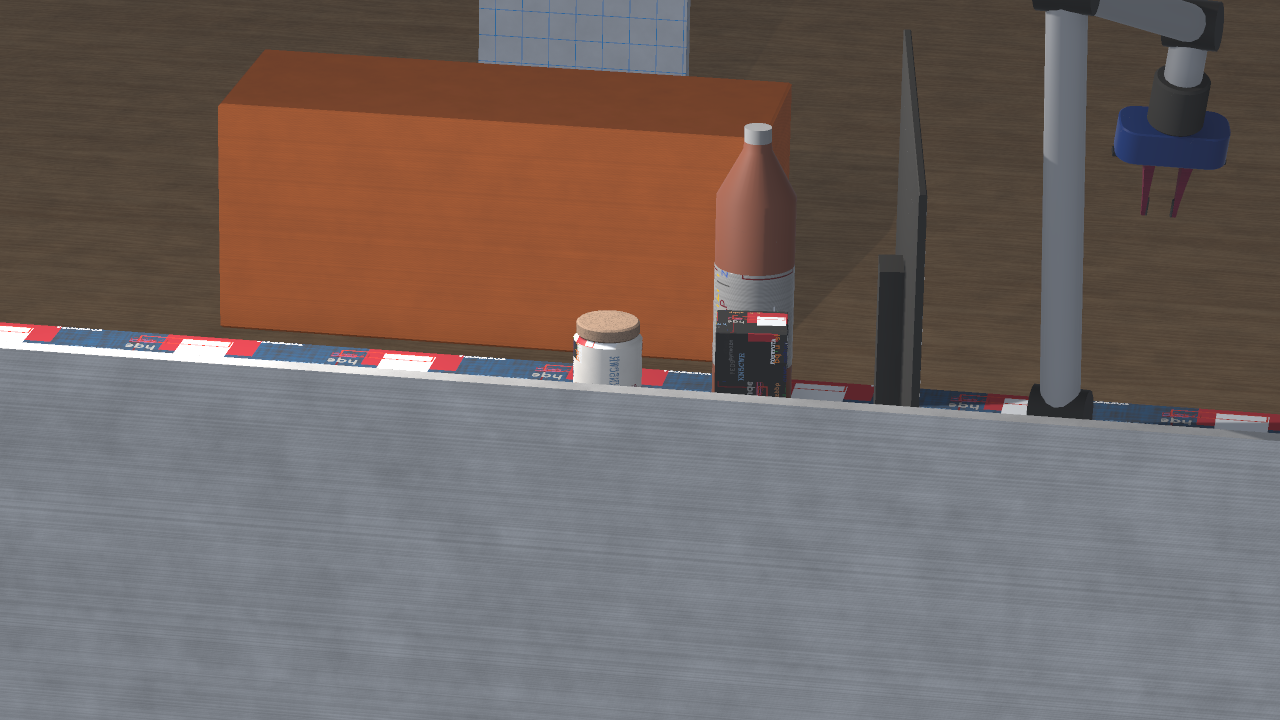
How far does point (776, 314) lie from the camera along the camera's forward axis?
17.243 feet

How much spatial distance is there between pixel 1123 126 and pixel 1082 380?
1.917 meters

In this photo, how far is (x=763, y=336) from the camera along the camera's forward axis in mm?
5200

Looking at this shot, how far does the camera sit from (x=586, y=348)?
17.704ft

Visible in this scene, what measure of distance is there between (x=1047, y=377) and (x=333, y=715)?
0.857 meters

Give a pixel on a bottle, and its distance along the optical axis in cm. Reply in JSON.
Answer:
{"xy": [756, 237], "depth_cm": 548.8}

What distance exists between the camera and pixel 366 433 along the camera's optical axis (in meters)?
4.830

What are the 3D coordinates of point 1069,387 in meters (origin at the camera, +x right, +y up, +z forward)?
(0.447, -0.029, 5.259)

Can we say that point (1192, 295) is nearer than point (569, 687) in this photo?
No

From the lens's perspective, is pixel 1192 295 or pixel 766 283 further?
pixel 1192 295

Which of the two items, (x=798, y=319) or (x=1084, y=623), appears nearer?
(x=1084, y=623)

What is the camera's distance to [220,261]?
764.0 cm

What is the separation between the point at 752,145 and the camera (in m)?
5.484

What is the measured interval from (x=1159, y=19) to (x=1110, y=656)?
0.867 m

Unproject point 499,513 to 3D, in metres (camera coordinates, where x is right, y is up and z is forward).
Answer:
(-0.134, -0.147, 4.835)

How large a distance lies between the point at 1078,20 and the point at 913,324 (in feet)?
1.278

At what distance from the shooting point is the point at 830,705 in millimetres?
4847

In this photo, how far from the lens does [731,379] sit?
5218 millimetres
